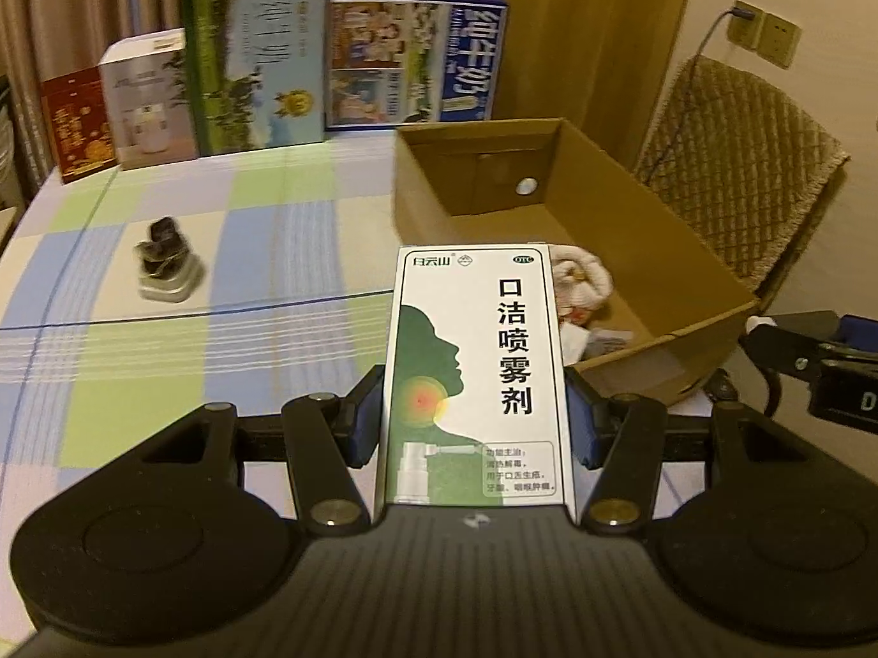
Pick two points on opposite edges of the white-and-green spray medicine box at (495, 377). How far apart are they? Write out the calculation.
Physical size ≈ 4.8 cm
Edge pixels: (385, 374), (562, 380)
Size in pixels = √((562 − 385)² + (380 − 374)²) = 177 px
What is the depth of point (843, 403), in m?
0.134
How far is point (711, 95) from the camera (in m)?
0.813
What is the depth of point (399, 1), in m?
0.616
